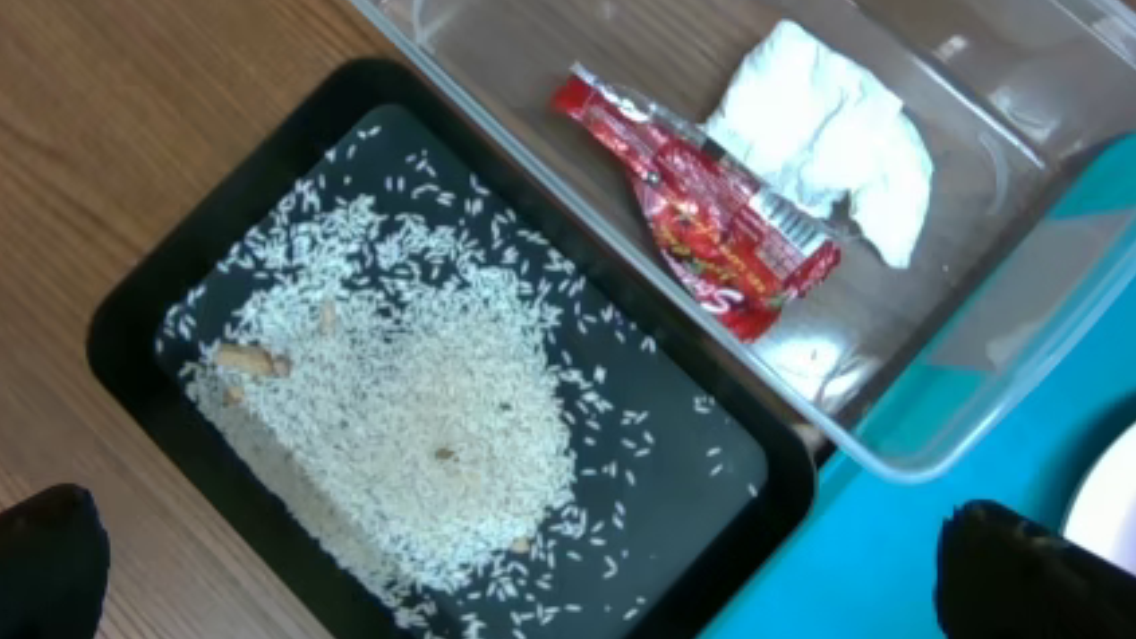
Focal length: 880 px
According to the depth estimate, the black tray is 38 centimeters from the camera.
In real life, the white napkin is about 10 centimeters long.
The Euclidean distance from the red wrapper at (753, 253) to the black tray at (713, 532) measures 13 centimeters.
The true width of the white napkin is 6 centimeters.
